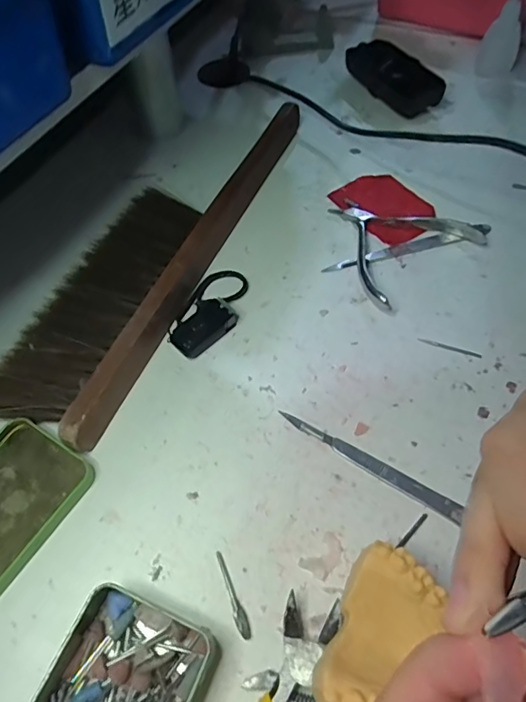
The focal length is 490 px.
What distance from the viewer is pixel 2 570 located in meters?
0.267

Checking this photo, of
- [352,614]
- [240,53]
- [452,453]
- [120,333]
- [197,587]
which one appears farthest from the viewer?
[240,53]

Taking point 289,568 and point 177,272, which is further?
point 177,272

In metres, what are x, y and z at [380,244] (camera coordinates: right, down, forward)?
(0.092, -0.084, 0.385)

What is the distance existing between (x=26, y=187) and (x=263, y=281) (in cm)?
23.6

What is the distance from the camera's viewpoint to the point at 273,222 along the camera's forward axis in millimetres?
404

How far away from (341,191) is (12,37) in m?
0.269

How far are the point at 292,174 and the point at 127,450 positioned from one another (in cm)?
28.3

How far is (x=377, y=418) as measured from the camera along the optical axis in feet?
1.001

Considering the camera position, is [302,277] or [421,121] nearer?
[302,277]

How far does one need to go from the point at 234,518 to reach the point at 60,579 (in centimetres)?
9.8

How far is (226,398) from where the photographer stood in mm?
321

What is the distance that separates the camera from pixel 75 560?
0.880 feet

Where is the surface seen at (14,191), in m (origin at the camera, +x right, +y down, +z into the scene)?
(-0.219, -0.141, 0.430)

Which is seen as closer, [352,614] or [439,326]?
[352,614]

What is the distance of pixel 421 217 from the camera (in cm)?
38.9

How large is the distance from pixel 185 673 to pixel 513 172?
1.407 feet

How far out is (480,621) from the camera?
0.452 feet

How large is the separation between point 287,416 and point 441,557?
116mm

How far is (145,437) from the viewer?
0.308 metres

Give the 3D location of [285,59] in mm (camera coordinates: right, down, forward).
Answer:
(26, -337, 564)

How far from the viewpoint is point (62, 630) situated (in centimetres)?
25.0

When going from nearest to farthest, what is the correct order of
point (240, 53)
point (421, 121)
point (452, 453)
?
point (452, 453) < point (421, 121) < point (240, 53)
